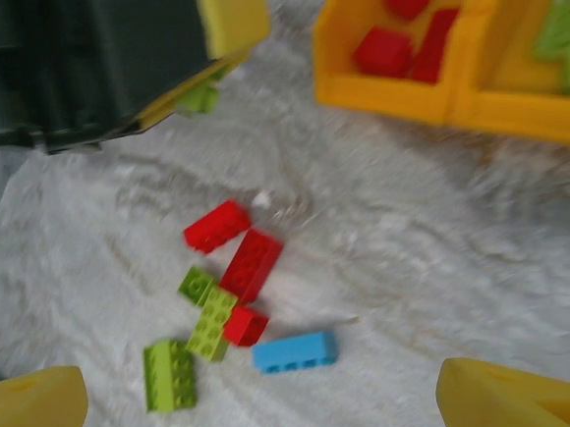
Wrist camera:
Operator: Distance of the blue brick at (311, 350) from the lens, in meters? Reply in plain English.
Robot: The blue brick at (311, 350) is at a depth of 0.293 m.
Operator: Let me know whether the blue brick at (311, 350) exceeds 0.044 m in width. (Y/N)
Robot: N
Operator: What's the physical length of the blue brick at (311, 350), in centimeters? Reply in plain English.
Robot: The estimate for the length of the blue brick at (311, 350) is 6.9 cm.
